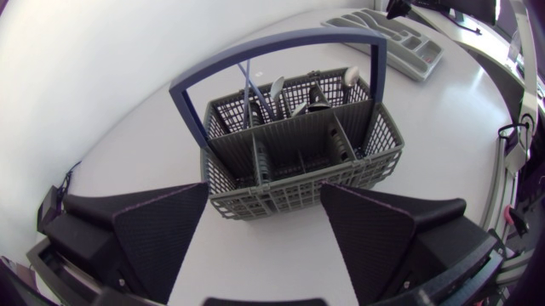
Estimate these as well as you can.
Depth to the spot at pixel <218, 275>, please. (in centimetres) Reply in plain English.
The depth is 22.8 cm.

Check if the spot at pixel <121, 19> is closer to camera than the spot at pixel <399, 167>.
No.

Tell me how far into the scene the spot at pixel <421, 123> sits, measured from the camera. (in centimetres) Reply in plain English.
The camera is 29.4 cm from the spot at pixel <421, 123>.

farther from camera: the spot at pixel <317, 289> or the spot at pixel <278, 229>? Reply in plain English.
That would be the spot at pixel <278, 229>.

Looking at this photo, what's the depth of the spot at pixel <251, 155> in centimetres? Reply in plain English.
Close to 25.9 cm.

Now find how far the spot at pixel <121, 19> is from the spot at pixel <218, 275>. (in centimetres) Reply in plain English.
It comes to 68.7 cm.

